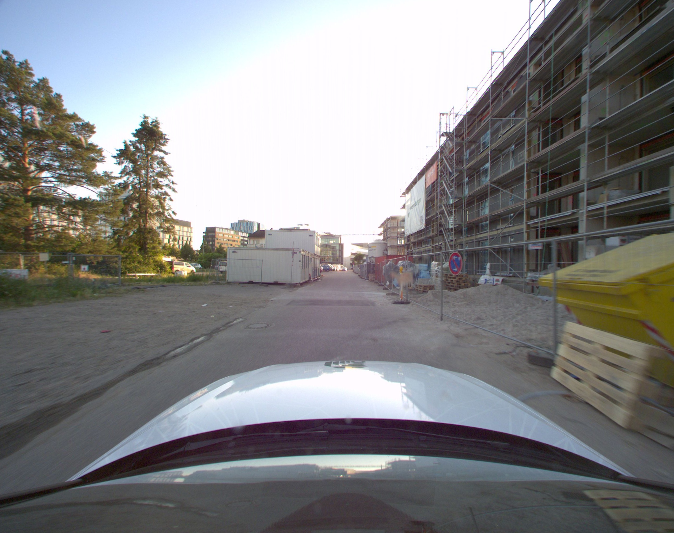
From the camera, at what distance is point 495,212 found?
595 inches

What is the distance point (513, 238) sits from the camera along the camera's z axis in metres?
15.2

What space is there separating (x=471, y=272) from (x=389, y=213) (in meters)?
37.3

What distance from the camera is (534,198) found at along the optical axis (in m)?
12.0

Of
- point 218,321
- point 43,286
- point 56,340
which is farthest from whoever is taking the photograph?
point 43,286

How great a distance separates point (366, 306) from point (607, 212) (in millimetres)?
10364

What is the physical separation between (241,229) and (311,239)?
8.38m

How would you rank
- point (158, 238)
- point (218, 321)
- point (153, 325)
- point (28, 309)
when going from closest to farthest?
1. point (153, 325)
2. point (218, 321)
3. point (28, 309)
4. point (158, 238)

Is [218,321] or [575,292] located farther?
[218,321]

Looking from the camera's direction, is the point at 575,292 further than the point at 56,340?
No

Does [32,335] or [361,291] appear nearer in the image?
[32,335]

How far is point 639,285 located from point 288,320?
22.2 ft

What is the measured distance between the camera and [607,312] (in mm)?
3287

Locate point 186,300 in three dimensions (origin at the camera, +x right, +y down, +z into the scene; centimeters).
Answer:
(-634, 145, 1033)

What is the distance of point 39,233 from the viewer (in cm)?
2149

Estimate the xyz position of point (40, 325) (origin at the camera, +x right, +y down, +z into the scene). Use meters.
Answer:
(-6.97, 1.38, 5.83)

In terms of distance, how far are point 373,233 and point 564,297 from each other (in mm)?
34931

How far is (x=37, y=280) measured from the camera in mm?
9288

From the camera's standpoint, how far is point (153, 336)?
538 centimetres

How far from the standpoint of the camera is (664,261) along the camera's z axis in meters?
2.70

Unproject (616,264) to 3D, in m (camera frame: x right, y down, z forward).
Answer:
(3.67, 0.00, 3.37)

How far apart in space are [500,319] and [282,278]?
1628cm

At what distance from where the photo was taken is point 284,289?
1756 cm
